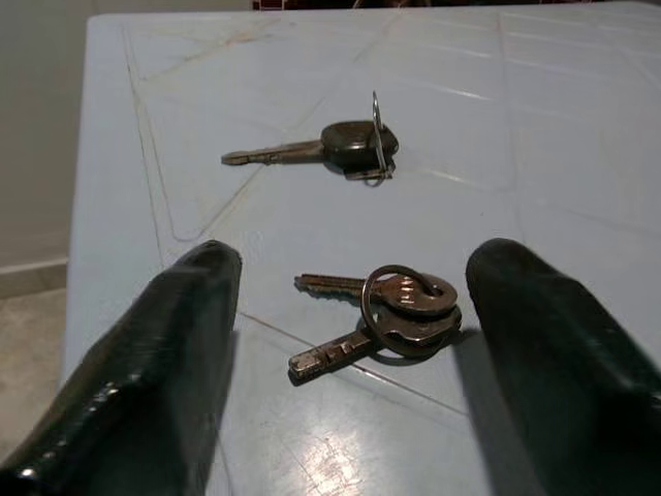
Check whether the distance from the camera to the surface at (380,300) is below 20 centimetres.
Yes.
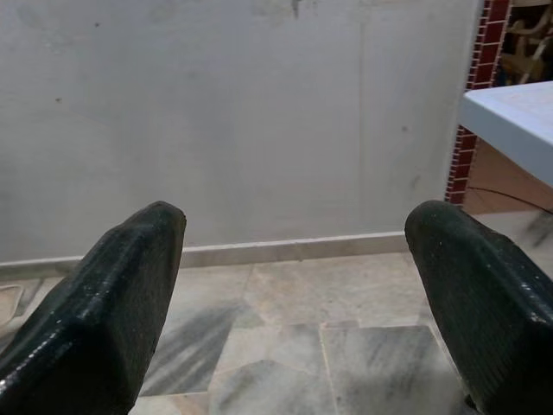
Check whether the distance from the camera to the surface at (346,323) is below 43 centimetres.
No.
